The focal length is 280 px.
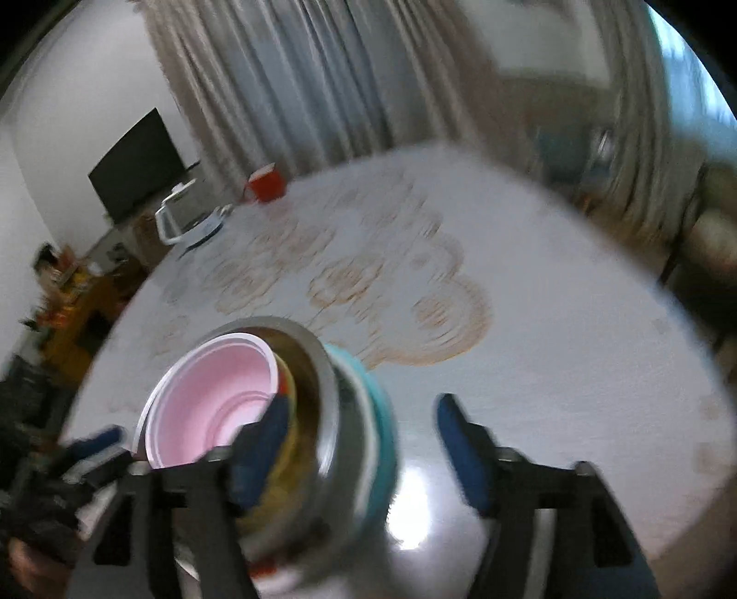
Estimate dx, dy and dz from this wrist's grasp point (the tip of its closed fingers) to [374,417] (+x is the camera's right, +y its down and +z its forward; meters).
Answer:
(0.006, 0.017, 0.023)

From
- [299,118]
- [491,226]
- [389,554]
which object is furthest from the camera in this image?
[299,118]

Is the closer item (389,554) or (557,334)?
(389,554)

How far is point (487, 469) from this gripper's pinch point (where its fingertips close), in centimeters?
7.0

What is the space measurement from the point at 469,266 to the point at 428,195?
21.9 centimetres

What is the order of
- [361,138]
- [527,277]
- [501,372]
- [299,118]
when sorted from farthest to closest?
[361,138]
[299,118]
[527,277]
[501,372]

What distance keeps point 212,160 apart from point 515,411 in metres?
2.153

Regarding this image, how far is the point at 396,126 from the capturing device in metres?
1.499

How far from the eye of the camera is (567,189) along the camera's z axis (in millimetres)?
1566

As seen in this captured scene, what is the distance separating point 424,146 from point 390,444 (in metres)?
0.819

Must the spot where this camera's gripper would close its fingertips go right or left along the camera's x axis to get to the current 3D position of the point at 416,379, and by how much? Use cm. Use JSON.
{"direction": "right", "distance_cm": 4.0}

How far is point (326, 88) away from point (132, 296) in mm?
2445

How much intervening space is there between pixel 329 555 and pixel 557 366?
195 mm

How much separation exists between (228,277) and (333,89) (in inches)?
63.78

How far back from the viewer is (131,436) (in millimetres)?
246

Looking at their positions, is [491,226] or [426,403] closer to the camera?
[426,403]

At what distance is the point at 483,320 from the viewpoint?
8.91 inches

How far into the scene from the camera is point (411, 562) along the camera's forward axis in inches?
4.62

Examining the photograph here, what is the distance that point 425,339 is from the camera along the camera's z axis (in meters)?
0.232

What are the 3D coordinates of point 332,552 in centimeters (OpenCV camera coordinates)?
(-1.4, 11.3, 10.4)

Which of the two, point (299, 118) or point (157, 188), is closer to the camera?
point (299, 118)

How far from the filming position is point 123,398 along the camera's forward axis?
304 mm

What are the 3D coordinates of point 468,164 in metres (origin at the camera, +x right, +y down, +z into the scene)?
(0.230, -0.338, 0.511)

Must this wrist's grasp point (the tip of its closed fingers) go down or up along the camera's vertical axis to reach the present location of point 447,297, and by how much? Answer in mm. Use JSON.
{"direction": "up", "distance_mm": 59}

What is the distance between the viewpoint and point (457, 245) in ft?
1.024

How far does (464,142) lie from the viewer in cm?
137.8

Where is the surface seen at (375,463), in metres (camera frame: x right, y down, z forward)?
(0.007, 0.073, 0.132)
